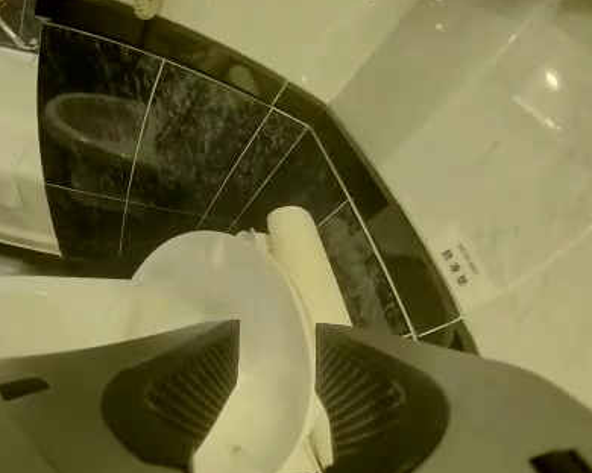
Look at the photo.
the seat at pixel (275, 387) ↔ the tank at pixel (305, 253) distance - 21.4 centimetres.
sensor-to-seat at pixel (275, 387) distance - 18.4 centimetres.
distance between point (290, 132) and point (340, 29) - 24.7 centimetres.
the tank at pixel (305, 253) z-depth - 36.8 centimetres.
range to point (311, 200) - 46.9 centimetres.
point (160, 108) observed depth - 35.7 centimetres.
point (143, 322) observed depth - 38.2 centimetres.
